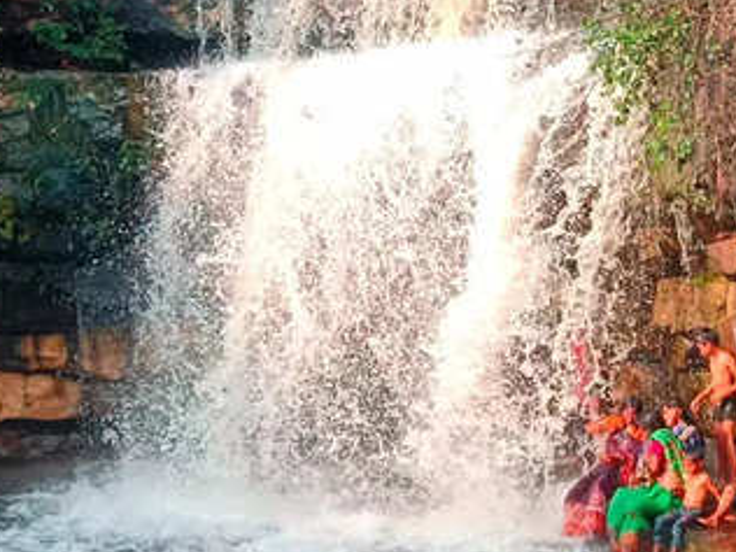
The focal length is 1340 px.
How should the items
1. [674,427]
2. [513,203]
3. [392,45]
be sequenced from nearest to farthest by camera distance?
[674,427] → [513,203] → [392,45]

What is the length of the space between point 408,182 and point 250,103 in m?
2.14

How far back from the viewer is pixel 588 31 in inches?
420

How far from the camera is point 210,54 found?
1621 cm

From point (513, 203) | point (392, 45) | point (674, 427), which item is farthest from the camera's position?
point (392, 45)

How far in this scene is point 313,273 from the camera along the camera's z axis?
1181 cm

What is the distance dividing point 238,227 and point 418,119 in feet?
6.77

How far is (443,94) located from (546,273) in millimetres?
2114

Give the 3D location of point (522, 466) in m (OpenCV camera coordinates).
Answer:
(1.18, 1.46, 10.21)

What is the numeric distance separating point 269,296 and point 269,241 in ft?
1.82

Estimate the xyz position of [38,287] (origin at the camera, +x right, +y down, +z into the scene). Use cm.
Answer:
(-310, 11, 1273)

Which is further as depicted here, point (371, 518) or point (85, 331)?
point (85, 331)

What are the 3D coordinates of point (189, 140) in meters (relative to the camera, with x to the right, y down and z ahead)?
(-1.71, -1.30, 12.89)

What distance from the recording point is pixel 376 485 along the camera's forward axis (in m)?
10.7

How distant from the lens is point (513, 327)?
409 inches

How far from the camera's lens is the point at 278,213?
12261mm

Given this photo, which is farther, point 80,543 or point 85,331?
point 85,331

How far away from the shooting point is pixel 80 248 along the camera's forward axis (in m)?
12.7

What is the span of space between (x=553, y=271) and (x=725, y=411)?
73.4 inches

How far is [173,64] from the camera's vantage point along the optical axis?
1619cm

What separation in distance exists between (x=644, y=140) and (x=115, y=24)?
7.85m

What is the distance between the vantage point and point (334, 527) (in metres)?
9.83

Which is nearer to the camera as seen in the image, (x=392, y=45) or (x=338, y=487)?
(x=338, y=487)
